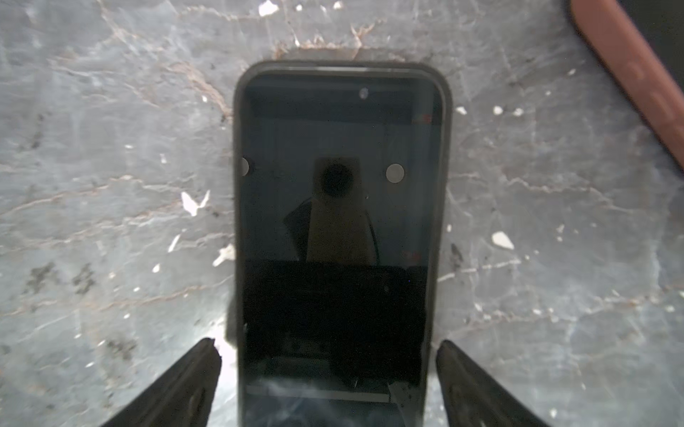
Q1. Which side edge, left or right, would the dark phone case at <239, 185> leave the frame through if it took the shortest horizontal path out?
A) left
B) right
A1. A

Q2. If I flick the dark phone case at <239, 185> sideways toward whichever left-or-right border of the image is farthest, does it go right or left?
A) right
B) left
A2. A

